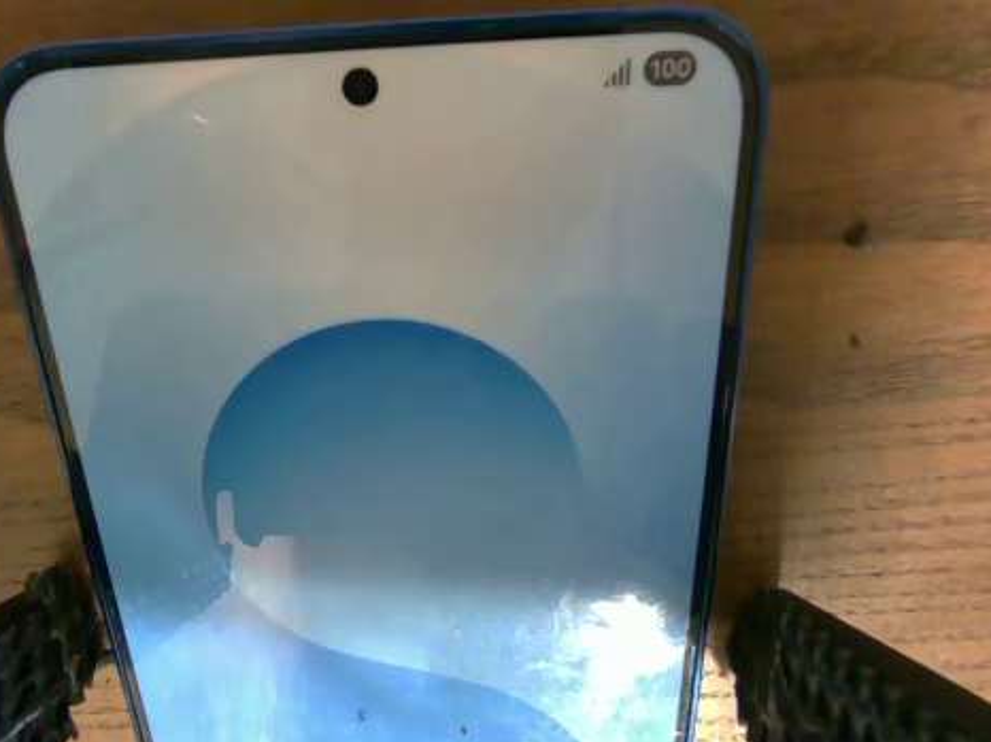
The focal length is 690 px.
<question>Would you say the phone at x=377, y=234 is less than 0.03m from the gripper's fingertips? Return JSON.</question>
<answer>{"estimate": false}</answer>
